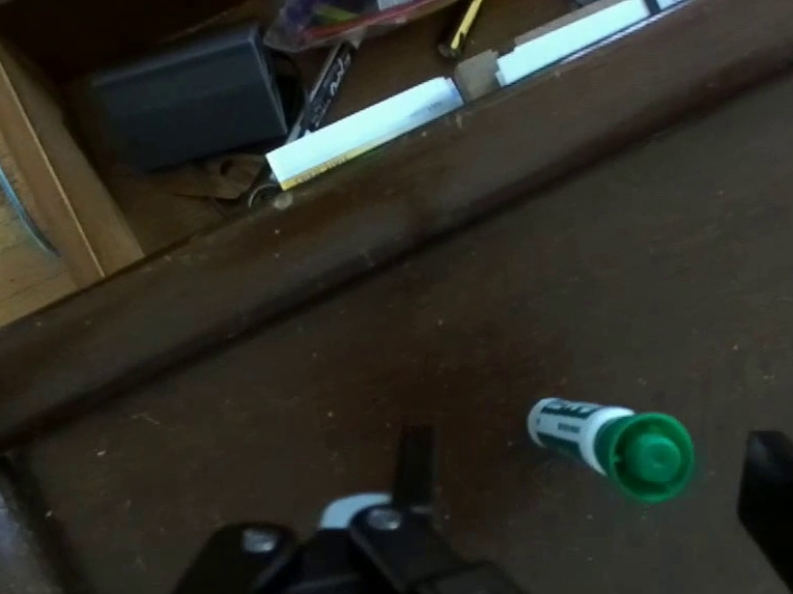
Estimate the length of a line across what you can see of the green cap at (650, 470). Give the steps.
Actual size: about 1.9 cm
Edge pixels: (632, 415), (661, 500)
Apparent size = sqrt((661 - 632)^2 + (500 - 415)^2) = 90 px
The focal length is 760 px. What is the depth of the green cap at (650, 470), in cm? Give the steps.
Distance from the camera = focal length * actual size / apparent size = 760 * 1.9 / 90 = 16.0 cm
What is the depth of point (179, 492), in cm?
27.0
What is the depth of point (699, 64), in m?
0.263
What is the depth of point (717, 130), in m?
0.277
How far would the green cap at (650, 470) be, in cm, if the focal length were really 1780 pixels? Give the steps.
Distance from the camera = focal length * actual size / apparent size = 1780 * 1.9 / 90 = 37.6 cm
